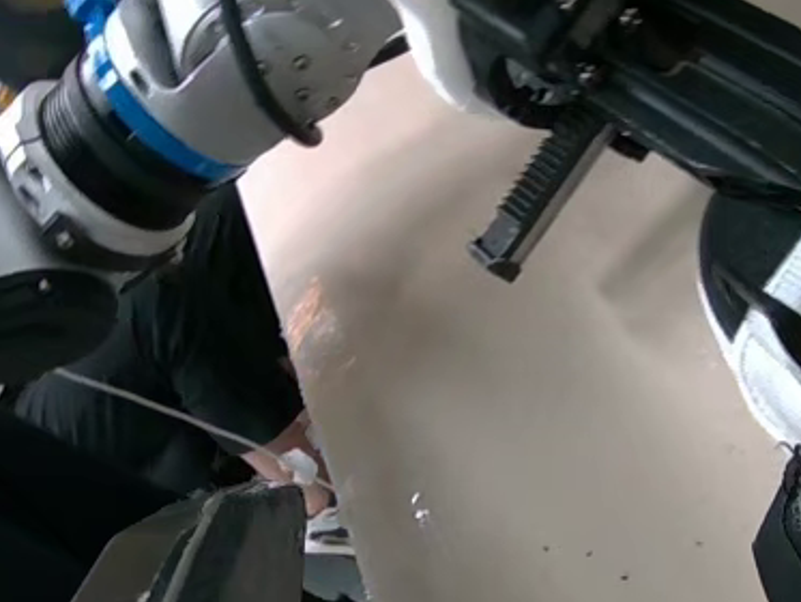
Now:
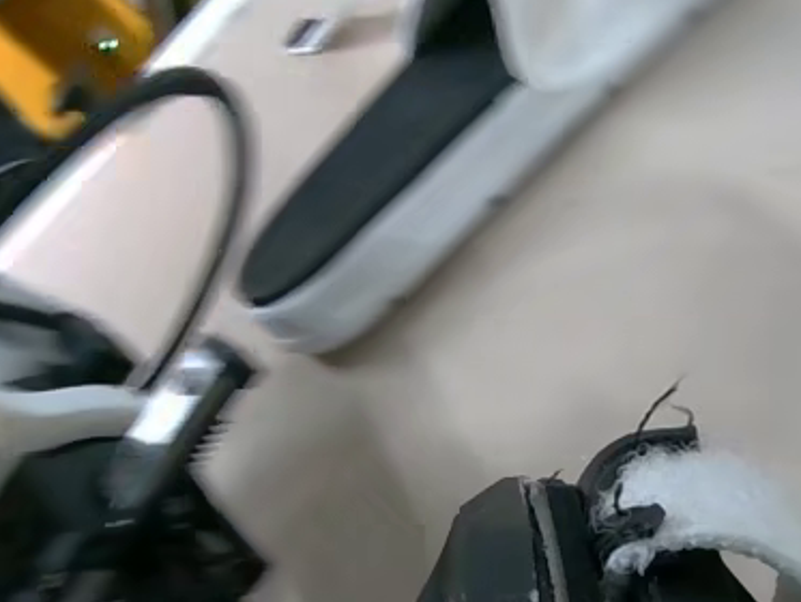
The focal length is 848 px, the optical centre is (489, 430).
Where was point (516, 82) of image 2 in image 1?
out of view
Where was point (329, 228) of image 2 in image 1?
out of view
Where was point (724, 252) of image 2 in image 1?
out of view
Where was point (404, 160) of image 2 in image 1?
out of view
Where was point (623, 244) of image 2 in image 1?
out of view
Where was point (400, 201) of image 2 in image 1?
out of view
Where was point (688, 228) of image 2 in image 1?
out of view
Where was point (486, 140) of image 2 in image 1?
out of view
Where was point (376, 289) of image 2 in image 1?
out of view
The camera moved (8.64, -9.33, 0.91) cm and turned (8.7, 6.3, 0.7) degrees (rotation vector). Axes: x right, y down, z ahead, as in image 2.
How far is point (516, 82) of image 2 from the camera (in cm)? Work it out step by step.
Match in image 1: out of view, so can't triangulate
Estimated depth ≈ 24.6 cm
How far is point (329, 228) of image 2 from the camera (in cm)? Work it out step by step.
Match in image 1: out of view, so can't triangulate
Estimated depth ≈ 25.7 cm
